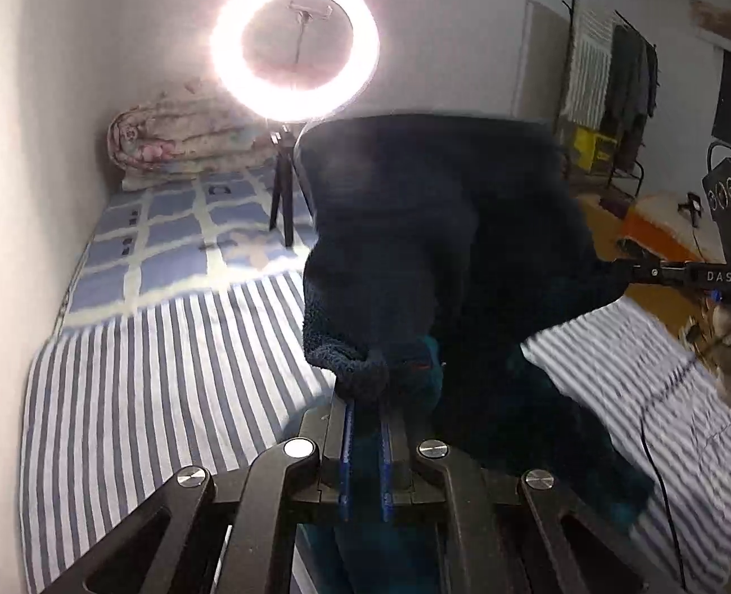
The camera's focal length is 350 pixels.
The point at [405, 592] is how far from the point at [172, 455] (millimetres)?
234 mm
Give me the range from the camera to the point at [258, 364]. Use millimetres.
381 mm
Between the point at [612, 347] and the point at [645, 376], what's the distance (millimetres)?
74 mm
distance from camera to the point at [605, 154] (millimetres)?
2128 mm
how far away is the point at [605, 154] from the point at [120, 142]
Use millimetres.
3067 mm
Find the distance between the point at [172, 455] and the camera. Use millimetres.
264 mm
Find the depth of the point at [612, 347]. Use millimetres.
438 mm
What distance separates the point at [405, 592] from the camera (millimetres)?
174 mm
